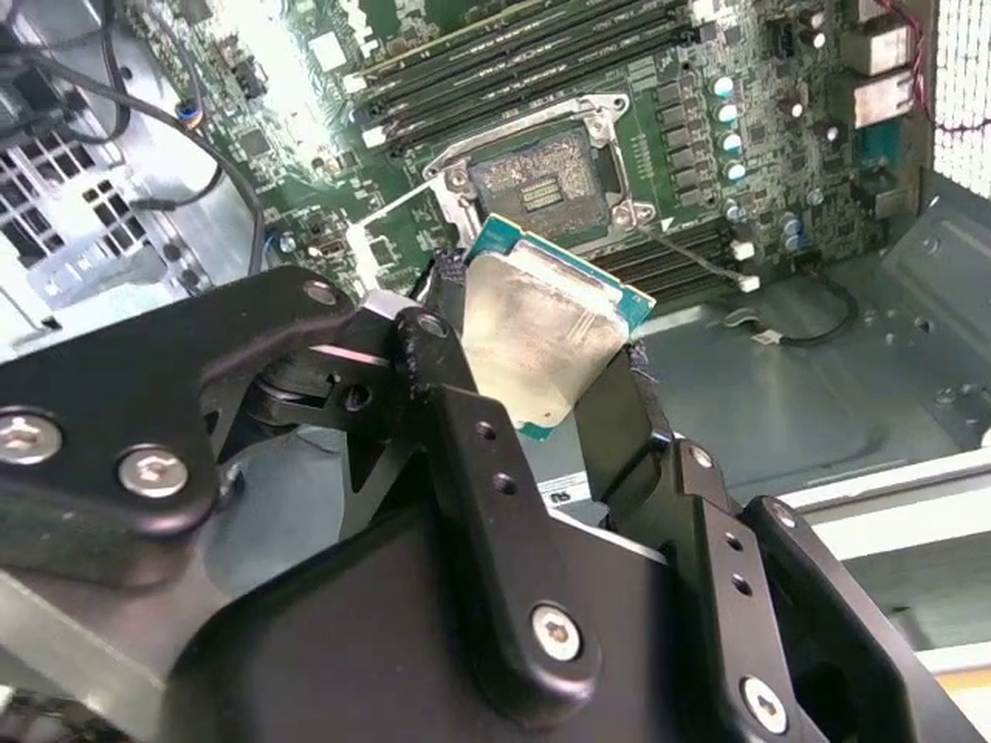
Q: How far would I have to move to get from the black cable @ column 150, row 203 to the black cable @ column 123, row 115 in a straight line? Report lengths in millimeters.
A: about 53 mm
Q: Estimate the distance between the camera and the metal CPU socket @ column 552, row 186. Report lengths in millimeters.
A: about 302 mm
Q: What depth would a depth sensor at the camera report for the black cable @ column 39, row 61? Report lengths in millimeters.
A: about 252 mm
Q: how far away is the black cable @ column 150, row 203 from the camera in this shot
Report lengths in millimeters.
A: about 319 mm
